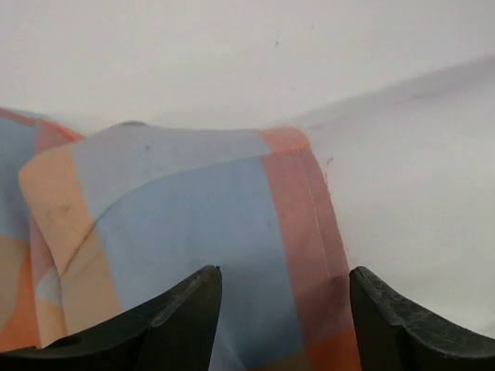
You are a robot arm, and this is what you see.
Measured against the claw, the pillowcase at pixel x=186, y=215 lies left.
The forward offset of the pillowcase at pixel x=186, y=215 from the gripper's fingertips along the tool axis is 33 millimetres.
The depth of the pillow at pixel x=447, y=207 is 195 millimetres.
